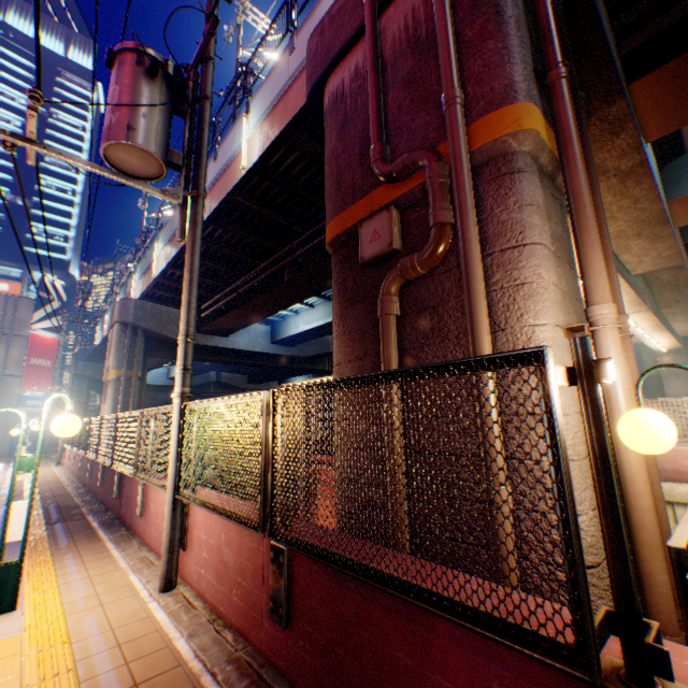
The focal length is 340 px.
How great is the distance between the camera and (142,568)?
4.86 m

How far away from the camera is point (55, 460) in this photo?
20.7 meters

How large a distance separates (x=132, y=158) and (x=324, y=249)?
27.3ft

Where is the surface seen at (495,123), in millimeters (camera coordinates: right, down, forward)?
(1570, -2297, 3576)

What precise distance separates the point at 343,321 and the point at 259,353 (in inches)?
842

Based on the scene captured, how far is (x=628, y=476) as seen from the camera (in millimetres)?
2789

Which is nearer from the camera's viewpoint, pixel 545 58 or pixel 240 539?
pixel 240 539

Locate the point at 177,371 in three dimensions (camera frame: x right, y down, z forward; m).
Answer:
(-2.27, 0.37, 4.70)

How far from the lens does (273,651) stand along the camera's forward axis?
283 centimetres

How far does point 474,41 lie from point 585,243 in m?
2.67

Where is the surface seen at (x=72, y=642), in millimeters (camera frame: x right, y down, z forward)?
(-2572, 2827, 3260)

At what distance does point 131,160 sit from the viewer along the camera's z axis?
4.86 m

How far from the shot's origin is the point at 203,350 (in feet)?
77.9

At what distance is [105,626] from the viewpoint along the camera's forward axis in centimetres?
351

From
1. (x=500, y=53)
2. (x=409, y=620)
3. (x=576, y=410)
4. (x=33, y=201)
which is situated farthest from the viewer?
(x=33, y=201)

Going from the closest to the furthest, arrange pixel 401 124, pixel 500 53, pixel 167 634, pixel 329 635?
pixel 329 635 → pixel 167 634 → pixel 500 53 → pixel 401 124

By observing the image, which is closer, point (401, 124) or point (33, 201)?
point (401, 124)

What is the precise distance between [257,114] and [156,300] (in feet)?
47.5

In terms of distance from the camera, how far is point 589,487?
2.94 meters

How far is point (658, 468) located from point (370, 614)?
10761mm

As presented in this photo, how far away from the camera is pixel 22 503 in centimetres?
405

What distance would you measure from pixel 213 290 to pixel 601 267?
63.8ft

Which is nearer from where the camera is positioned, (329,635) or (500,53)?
(329,635)
